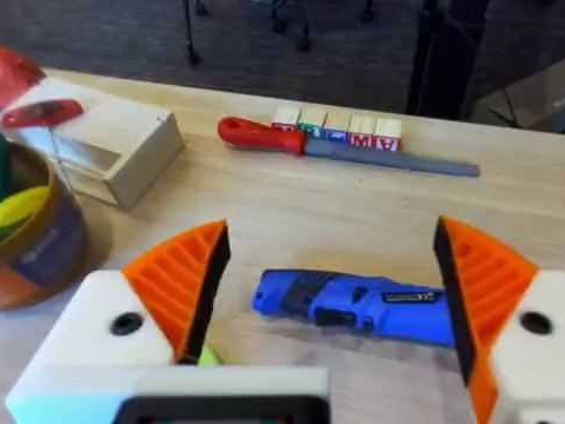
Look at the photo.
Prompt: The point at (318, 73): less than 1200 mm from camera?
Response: No

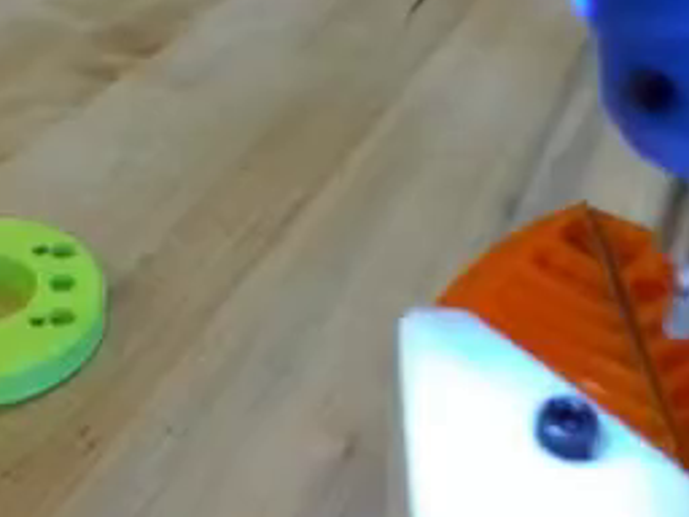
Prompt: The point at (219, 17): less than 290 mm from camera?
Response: No

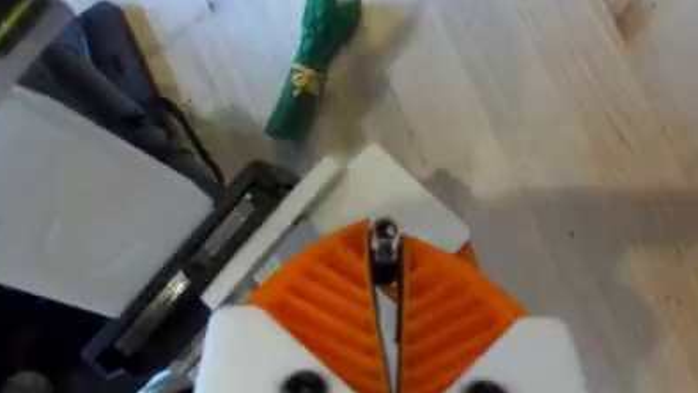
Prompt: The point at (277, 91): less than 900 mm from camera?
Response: Yes

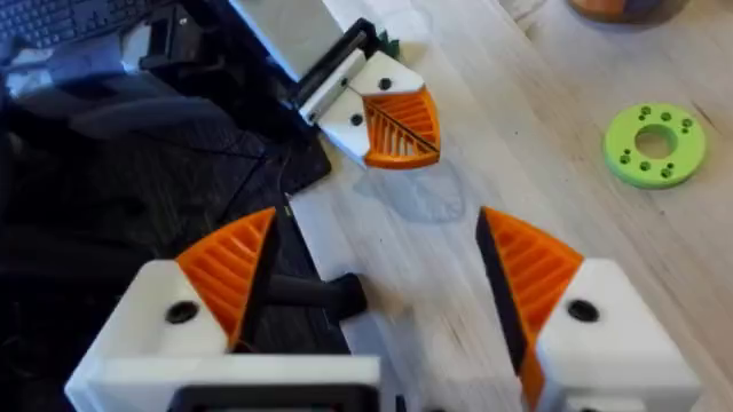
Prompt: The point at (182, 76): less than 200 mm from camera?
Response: No

